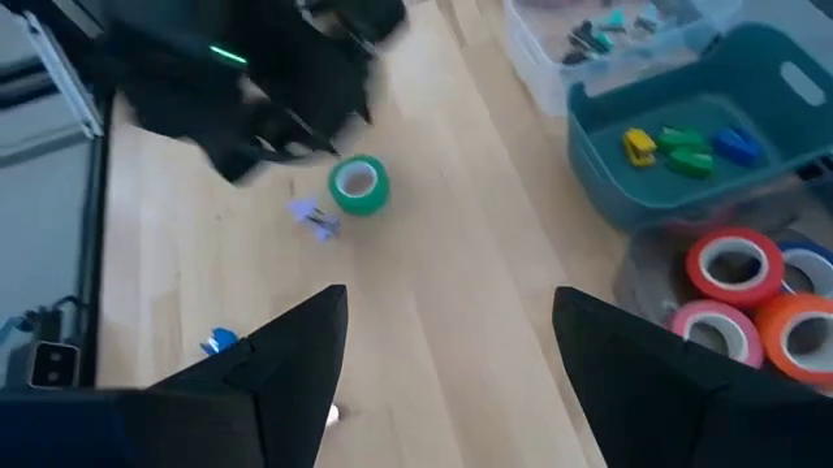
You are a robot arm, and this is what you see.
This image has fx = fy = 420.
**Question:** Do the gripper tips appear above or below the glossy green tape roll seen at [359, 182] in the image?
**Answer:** Below.

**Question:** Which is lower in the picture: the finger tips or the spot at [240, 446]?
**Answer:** The spot at [240, 446].

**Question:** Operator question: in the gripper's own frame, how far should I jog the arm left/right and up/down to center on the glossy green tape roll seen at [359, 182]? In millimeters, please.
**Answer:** Left by 71 mm, down by 54 mm.

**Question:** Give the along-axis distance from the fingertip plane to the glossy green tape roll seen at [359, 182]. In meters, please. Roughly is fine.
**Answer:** Approx. 0.35 m.

